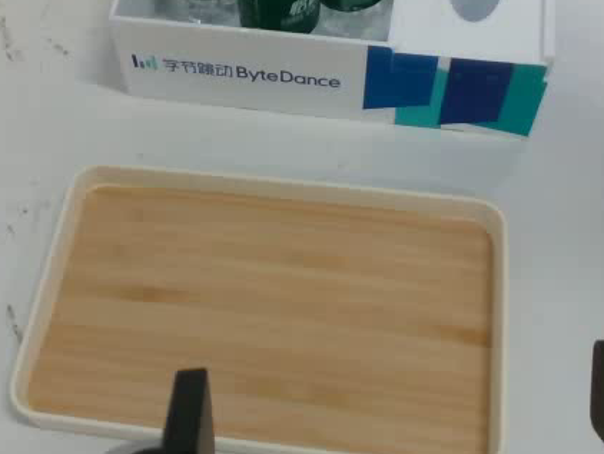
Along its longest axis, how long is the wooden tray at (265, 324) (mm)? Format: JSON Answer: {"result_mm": 299}
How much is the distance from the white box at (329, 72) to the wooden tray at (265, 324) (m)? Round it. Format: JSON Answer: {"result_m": 0.18}
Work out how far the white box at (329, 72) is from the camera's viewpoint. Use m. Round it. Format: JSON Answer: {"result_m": 0.60}
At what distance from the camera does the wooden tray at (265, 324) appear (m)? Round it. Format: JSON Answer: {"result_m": 0.56}
